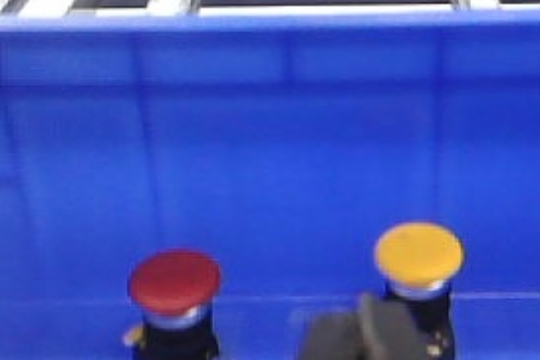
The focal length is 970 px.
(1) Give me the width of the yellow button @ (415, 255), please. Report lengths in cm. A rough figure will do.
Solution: Roughly 4 centimeters
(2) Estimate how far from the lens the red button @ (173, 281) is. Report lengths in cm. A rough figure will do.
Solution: Roughly 40 centimeters
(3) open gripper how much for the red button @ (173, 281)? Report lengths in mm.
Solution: Roughly 37 millimeters
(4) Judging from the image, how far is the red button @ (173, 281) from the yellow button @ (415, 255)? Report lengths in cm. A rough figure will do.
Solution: Roughly 10 centimeters
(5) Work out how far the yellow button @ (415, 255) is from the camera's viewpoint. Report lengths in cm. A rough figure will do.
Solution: Roughly 41 centimeters
